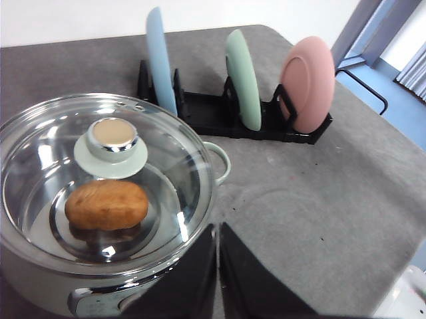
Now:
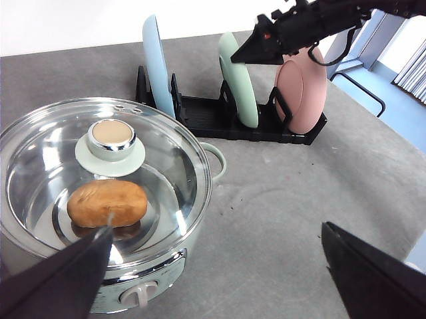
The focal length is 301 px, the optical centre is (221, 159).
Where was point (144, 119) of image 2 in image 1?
[146, 117]
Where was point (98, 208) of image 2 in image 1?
[97, 210]
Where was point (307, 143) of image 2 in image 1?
[311, 143]
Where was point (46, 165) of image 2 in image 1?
[43, 164]
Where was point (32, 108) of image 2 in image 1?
[30, 104]
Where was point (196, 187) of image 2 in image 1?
[199, 191]
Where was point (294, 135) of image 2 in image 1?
[298, 134]
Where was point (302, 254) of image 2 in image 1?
[305, 258]
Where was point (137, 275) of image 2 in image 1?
[137, 282]
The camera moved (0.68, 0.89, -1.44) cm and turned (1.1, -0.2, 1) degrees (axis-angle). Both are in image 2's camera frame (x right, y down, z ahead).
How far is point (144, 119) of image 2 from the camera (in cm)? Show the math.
Match in image 1: (146, 117)
Lens distortion: small
With the camera's turn undone = (146, 117) rotated by (-1.1, 0.2, -1) degrees = (147, 124)
Disparity in y = 124 − 119 = 5 px, too small to triangulate
Depth by eye ≈ 42.6 cm
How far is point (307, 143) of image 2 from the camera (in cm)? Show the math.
Match in image 1: (311, 143)
Lens distortion: small
With the camera's turn undone = (311, 143) rotated by (-1.1, 0.2, -1) degrees = (312, 147)
Disparity in x = 312 − 307 = 5 px, too small to triangulate
Depth by eye ≈ 73.0 cm
